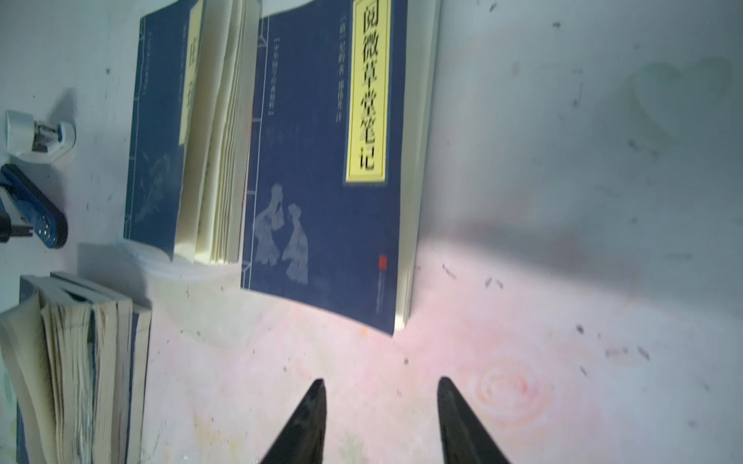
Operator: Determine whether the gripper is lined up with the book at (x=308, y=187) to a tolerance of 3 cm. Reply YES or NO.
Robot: NO
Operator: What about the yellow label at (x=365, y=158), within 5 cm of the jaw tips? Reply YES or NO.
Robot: NO
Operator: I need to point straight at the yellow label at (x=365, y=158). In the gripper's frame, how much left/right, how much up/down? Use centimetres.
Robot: Move the gripper 0.9 cm left and 5.7 cm up.
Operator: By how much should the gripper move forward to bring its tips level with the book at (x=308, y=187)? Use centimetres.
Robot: 10.5 cm in the pointing direction.
